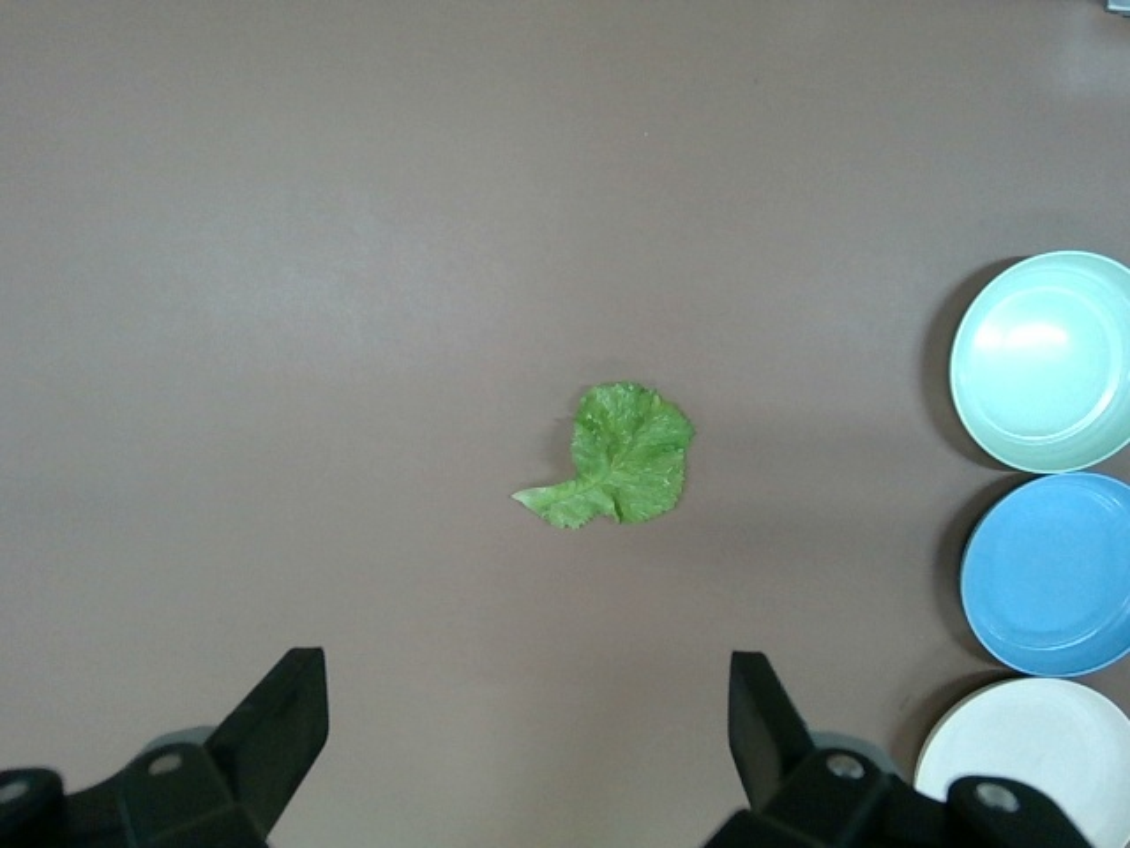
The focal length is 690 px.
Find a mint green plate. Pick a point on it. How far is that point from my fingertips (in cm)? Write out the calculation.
Where the fingertips would meet: pixel (527, 690), depth ≈ 16.4 cm
Mint green plate: pixel (1042, 345), depth ≈ 62.4 cm
Ahead = object depth - fingertip depth = 62.4 - 16.4 = 46.0 cm
Right of the fingertips ≈ 44.5 cm
Down from the fingertips ≈ -14.2 cm
Straight-line distance = √(ahead² + right² + down²) = √(46.0² + 44.5² + (-14.2)²) = 65.6 cm
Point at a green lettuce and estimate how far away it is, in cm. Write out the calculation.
Position in the image: (632, 437)
Edges: (574, 528), (665, 400)
Size in pixels = √((665 - 574)² + (528 - 400)²) = 157 px
True size ≈ 14.4 cm
Depth = focal length × true size / size in pixels = 690 × 14.4 / 157 = 63.3 cm
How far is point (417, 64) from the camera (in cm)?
58.9
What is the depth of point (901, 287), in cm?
62.2
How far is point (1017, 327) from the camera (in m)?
0.62
